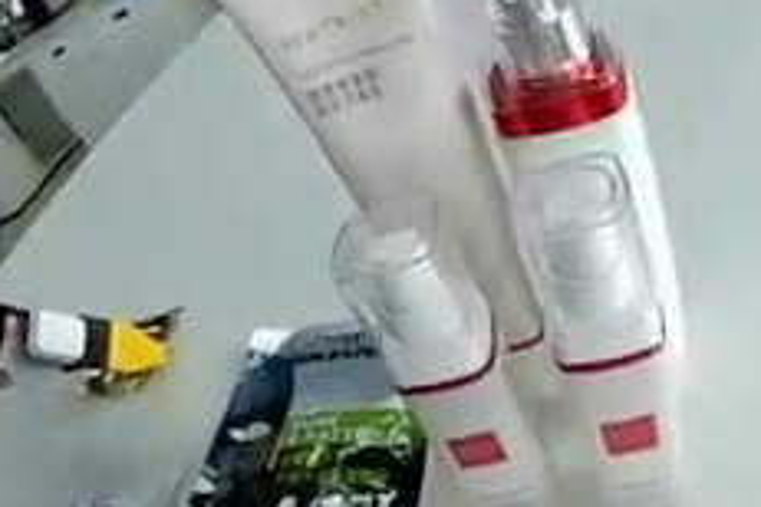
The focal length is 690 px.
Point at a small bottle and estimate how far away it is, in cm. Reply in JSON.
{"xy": [406, 281], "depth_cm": 16.0}
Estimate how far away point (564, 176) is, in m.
0.145
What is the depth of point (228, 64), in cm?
86.4
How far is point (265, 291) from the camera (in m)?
0.410
